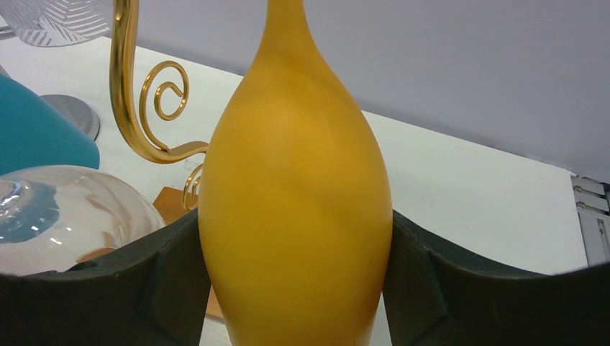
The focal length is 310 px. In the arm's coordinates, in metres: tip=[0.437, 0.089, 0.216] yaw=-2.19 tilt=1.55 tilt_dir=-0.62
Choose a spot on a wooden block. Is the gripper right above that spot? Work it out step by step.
Wooden block: at (168, 202)
Going straight down, the gripper lands at: (296, 210)
Error right in the image: about -0.148 m
Error up in the image: about 0.127 m
Image right, in the arm's axes = (cos(yaw), sin(yaw)) = (cos(-2.19), sin(-2.19)) = (-0.580, -0.814)
Image up, in the arm's axes = (-sin(yaw), cos(yaw)) = (0.814, -0.580)
Move = error right * image right + error up * image up = -0.148 * (-0.580, -0.814) + 0.127 * (0.814, -0.580) = (0.189, 0.047) m
New position = tip + move = (0.437, 0.089) + (0.189, 0.047) = (0.626, 0.136) m
Length of the move = sqrt(0.189^2 + 0.047^2) = 0.195 m
Lined up (within 0.02 m)? 0.195 >= 0.02, so no
